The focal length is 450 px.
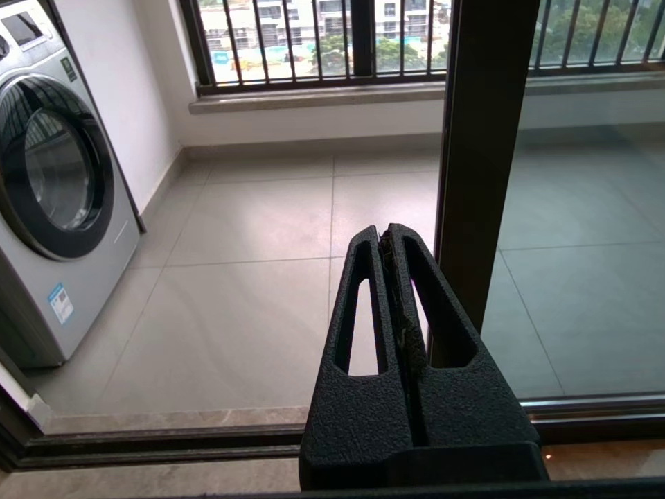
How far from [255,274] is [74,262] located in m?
0.521

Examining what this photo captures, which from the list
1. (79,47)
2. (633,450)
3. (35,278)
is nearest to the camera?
(633,450)

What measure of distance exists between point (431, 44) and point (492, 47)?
1587mm

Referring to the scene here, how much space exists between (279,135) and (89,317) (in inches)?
43.64

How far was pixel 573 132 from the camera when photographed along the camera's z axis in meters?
1.863

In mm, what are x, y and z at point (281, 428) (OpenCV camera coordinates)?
(-119, 421, 1040)

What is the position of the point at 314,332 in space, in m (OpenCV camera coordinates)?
(-0.052, 0.239, 1.281)

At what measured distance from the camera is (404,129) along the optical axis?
6.484 feet

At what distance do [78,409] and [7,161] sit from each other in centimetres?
63.7

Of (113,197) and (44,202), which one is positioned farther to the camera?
(113,197)

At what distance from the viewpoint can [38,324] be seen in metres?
1.155

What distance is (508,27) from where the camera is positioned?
0.450 meters

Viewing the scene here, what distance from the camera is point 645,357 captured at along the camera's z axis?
0.951m

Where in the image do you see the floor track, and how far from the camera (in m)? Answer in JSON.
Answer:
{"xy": [172, 443], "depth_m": 1.051}

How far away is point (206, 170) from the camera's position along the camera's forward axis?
6.623 ft

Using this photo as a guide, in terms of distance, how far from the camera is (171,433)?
1069 mm

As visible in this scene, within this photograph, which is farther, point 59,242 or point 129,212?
point 129,212

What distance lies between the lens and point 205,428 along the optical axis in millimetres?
1076
